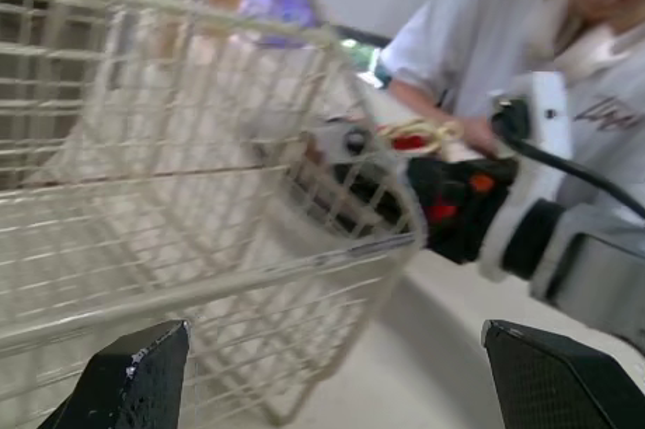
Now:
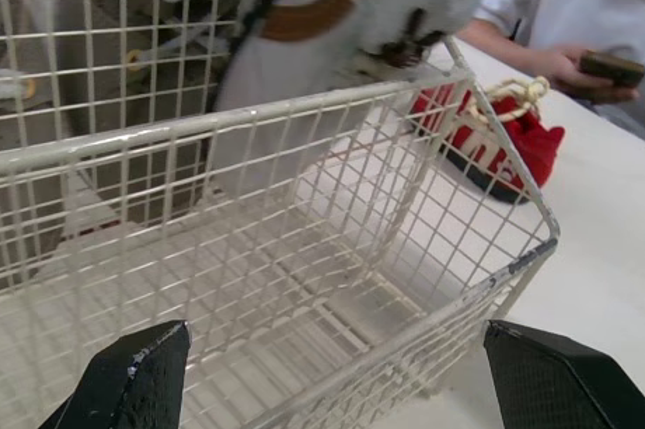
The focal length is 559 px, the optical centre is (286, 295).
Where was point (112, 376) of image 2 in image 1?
on the gripper
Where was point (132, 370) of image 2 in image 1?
on the gripper
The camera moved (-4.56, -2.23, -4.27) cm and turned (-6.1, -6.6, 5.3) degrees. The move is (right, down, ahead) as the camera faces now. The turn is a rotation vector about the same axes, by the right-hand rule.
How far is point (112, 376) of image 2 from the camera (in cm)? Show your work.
Match in image 1: it moves with the camera, so can't triangulate
Depth by eye ≈ 7.2 cm
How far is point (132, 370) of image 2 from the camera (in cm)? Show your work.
Match in image 1: it moves with the camera, so can't triangulate
Depth by eye ≈ 7.3 cm
